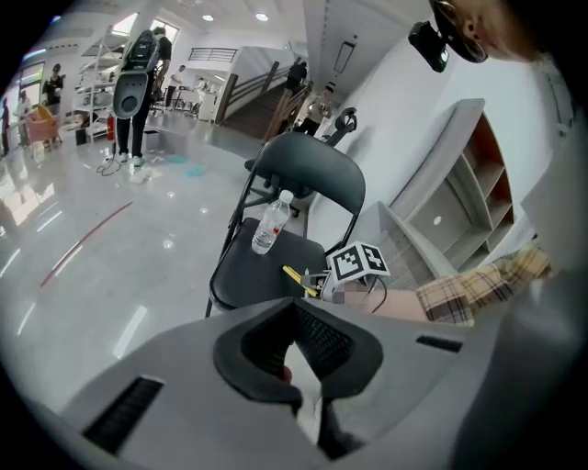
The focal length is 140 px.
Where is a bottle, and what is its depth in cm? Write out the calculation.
Position in the image: (270, 223)
Edge pixels: (262, 215), (282, 228)
Span in the image = sqrt((282 - 262)**2 + (228 - 215)**2) = 24 px
Actual span ~ 6.3 cm
Distance from the camera = focal length * actual span / span in the image = 140 * 6.3 / 24 = 36.8 cm
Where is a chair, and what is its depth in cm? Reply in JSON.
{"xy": [246, 275], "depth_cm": 37.7}
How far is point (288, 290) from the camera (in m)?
0.40
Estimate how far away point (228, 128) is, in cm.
274.0
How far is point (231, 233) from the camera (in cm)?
46.3
